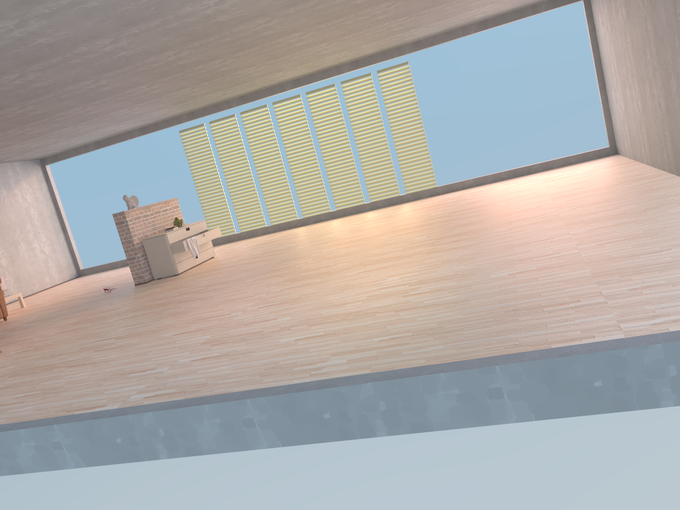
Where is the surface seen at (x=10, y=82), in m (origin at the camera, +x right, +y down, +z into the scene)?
(-3.10, -1.62, 5.54)

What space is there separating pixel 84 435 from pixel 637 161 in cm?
729

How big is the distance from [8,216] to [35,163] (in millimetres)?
1395

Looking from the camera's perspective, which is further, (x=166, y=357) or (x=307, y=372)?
(x=166, y=357)

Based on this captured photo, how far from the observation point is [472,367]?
2237mm

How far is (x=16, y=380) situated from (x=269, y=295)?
2.09 metres

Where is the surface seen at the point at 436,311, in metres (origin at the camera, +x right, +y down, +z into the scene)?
(0.58, 0.34, 3.53)

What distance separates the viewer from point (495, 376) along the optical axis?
2205mm

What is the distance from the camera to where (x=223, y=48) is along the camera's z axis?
639cm

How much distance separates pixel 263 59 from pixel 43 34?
3.50 meters

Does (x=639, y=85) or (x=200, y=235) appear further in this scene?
(x=200, y=235)

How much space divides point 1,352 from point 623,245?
5.72 meters

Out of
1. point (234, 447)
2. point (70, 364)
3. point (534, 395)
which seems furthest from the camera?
point (70, 364)

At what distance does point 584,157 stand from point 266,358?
24.1 feet

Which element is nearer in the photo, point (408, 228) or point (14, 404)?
point (14, 404)

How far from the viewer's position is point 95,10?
13.9 ft

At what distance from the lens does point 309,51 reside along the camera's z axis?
25.8 ft

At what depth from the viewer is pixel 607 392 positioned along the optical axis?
2.11m

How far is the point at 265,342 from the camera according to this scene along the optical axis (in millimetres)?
3816

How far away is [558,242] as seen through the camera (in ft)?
14.6

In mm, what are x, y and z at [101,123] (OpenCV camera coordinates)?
(-3756, -2074, 9266)

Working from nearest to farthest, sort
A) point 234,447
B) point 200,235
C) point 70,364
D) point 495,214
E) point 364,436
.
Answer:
point 364,436 → point 234,447 → point 70,364 → point 495,214 → point 200,235

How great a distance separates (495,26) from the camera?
29.6ft
